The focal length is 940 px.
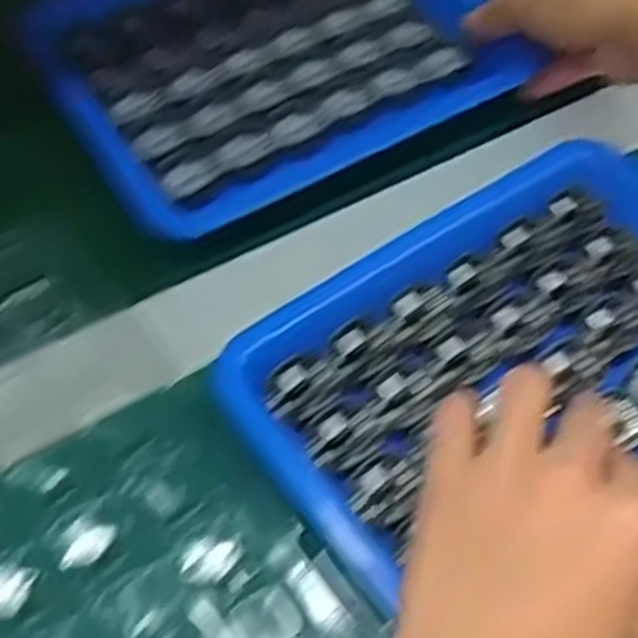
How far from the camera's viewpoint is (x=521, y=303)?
1.281 ft

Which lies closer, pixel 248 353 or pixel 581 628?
pixel 581 628

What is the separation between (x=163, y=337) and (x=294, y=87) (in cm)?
16.1

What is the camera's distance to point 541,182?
425 mm

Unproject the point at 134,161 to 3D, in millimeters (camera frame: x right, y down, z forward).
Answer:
(-83, -71, 429)

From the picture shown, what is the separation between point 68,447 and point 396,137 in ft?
0.71

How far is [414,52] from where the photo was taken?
486 mm

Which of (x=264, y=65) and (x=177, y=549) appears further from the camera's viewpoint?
(x=264, y=65)

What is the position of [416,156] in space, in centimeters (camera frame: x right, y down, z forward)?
(4.8, -7.9, 45.5)

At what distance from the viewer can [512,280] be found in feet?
1.31

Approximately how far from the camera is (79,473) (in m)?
0.35

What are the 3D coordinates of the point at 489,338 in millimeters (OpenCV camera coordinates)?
(70, 8, 380)

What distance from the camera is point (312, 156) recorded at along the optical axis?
0.45 meters

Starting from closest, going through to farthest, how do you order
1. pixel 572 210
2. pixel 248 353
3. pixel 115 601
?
pixel 115 601 → pixel 248 353 → pixel 572 210

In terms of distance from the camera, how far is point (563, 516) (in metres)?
0.28

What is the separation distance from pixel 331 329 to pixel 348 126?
0.423 feet

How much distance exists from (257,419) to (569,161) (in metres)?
0.20

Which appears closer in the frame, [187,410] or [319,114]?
[187,410]

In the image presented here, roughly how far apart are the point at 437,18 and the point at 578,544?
32.2cm

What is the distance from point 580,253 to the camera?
408 millimetres

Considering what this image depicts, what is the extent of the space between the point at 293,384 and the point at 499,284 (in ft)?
0.33

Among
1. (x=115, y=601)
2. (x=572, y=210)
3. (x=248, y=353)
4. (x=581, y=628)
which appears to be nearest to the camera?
(x=581, y=628)

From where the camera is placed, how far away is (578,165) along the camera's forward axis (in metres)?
0.43
